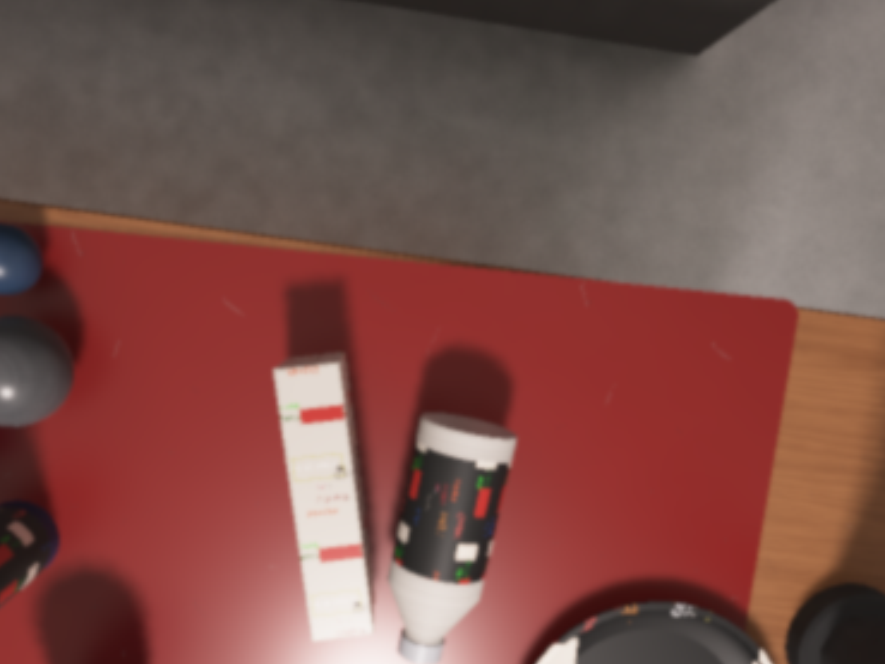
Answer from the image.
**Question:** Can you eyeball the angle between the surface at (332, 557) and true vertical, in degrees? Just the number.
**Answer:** 90

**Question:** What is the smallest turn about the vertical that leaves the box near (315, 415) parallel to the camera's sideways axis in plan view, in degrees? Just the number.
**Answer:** 84

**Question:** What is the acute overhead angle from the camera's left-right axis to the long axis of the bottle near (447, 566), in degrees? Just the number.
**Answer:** 78

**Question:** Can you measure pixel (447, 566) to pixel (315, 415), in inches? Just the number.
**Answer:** 4.8

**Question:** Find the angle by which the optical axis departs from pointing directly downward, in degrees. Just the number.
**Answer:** 6

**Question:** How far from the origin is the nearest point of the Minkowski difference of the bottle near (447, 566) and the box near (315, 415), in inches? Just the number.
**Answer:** 0.4

